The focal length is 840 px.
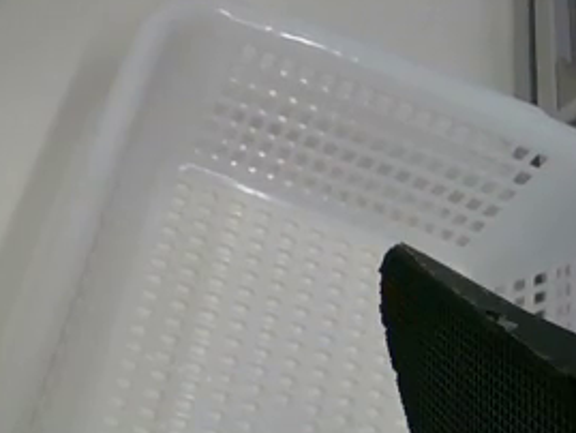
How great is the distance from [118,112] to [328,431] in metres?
0.20

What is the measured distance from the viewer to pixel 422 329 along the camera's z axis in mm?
135

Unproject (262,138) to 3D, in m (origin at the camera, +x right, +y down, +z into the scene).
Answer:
(-0.015, -0.042, 0.454)

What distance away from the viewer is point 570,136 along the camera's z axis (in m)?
0.43

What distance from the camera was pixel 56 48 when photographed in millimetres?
470

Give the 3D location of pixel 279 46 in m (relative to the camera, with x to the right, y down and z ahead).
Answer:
(-0.005, -0.082, 0.403)

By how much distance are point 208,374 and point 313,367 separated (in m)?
0.06

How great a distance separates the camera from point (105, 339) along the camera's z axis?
412 mm

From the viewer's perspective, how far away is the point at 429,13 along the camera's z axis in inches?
23.33

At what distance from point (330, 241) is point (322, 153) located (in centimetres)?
5.4

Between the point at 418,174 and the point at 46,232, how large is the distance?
0.653 feet

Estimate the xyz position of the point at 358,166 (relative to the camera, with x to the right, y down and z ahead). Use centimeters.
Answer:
(3.6, -2.8, 46.2)

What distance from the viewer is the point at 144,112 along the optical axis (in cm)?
38.0

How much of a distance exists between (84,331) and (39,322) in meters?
0.10

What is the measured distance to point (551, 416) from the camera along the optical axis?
9.7cm

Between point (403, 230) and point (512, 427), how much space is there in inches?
15.55

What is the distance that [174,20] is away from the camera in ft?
1.25

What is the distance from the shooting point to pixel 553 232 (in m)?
0.46
